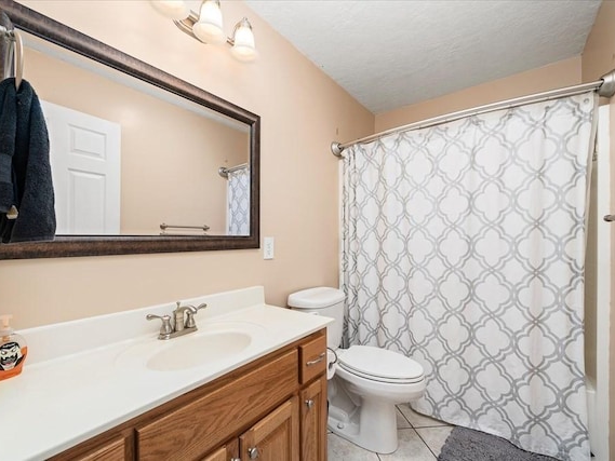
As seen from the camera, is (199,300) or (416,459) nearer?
(199,300)

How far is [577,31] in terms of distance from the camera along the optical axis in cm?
170

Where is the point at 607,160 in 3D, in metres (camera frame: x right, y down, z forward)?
(1.44, -0.34, 1.41)

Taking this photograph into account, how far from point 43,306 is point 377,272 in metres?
1.76

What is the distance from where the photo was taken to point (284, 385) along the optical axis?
3.24 feet

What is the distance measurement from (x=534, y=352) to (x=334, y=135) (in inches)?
71.3

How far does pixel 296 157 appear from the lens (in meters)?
1.78

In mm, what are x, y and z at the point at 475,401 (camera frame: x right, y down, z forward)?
(982, 1004, 1703)

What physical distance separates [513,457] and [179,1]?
256 cm

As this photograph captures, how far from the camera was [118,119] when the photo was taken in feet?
3.27

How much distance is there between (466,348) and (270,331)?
1301mm

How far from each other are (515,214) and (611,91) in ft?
2.15

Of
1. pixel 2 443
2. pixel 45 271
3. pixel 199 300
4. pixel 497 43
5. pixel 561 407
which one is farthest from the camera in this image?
pixel 497 43

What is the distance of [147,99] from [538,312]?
6.93ft

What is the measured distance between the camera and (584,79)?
1879 mm

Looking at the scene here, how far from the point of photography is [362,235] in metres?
2.10

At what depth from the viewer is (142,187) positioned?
1.06 m

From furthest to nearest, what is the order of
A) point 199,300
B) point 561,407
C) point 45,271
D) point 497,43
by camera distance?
point 497,43 → point 561,407 → point 199,300 → point 45,271

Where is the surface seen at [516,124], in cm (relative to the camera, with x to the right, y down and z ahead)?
(114, -58, 160)

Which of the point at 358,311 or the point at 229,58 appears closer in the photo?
the point at 229,58

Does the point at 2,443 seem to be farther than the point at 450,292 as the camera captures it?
No

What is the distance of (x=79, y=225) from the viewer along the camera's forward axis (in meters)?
0.89

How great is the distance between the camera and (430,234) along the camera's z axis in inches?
72.1
